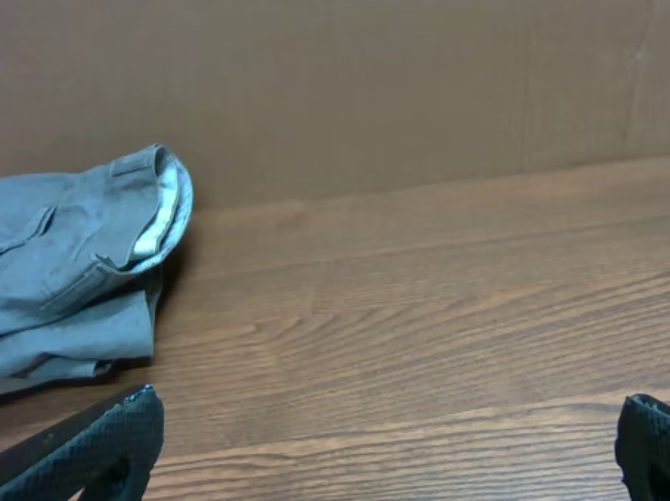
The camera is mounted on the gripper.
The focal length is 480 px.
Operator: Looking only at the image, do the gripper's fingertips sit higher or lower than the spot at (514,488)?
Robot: The gripper's fingertips are higher in the image.
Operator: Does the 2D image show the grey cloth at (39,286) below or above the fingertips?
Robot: The grey cloth at (39,286) appears above the fingertips in the 2D image.
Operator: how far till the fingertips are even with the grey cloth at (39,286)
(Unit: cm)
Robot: Around 21.0 cm to go.
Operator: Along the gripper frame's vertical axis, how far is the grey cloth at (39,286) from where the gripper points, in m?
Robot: The gripper should go 0.099 m down.
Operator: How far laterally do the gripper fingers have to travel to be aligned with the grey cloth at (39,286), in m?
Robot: About 0.245 m left.
